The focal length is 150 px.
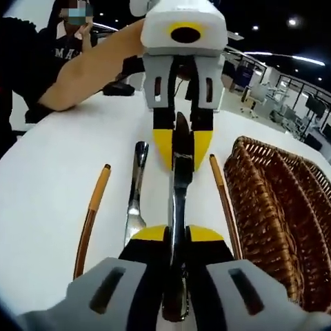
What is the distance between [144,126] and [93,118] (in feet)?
0.35

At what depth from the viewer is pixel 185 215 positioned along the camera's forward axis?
0.14 m

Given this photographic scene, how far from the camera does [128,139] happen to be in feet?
0.72

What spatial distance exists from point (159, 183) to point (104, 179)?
0.06 m

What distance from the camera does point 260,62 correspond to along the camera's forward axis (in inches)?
129.41

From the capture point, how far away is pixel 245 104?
3530 millimetres

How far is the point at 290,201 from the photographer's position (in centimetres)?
13.6

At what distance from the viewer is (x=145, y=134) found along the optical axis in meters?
0.24

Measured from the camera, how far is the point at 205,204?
0.514ft

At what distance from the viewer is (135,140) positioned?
22.1cm

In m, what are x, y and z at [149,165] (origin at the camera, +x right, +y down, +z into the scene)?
(-0.020, 0.000, 0.188)

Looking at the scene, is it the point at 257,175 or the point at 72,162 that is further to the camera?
the point at 72,162

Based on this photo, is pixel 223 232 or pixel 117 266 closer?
pixel 117 266

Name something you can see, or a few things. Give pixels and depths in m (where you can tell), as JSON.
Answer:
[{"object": "white table", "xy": [37, 207]}, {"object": "fork", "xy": [134, 193], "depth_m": 0.150}]

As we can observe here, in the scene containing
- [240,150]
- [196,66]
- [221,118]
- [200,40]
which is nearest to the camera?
[200,40]

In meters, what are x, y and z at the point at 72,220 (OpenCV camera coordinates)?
(-0.090, 0.053, 0.111)

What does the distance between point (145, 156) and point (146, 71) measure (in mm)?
109

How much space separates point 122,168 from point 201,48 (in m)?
0.16
